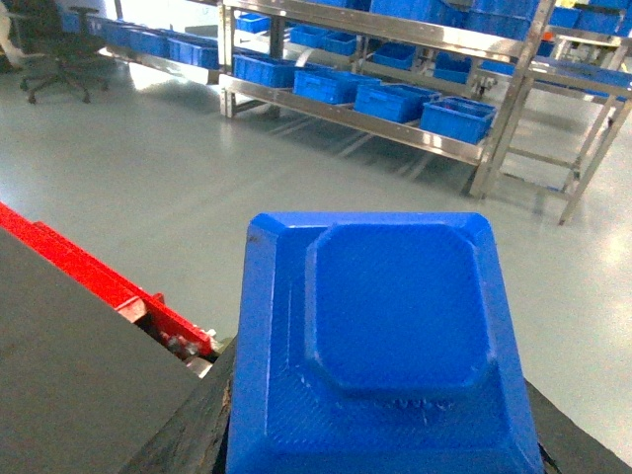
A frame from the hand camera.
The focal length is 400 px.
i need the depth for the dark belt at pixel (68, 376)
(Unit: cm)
about 36.0 cm
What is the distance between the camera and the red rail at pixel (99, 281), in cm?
about 46.3 cm
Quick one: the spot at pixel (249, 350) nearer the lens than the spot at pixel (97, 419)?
yes
